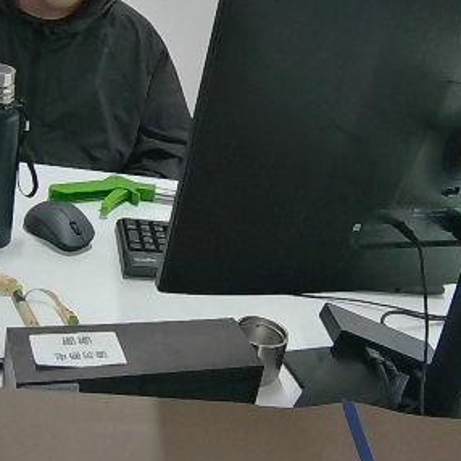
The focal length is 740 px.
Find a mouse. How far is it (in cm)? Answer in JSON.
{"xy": [58, 223], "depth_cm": 97.3}
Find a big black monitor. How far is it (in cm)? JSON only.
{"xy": [374, 68], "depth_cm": 60.2}
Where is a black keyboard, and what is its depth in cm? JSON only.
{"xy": [141, 237], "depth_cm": 99.3}
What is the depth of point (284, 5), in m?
0.55
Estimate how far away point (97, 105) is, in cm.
135.6
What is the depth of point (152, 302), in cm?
88.6
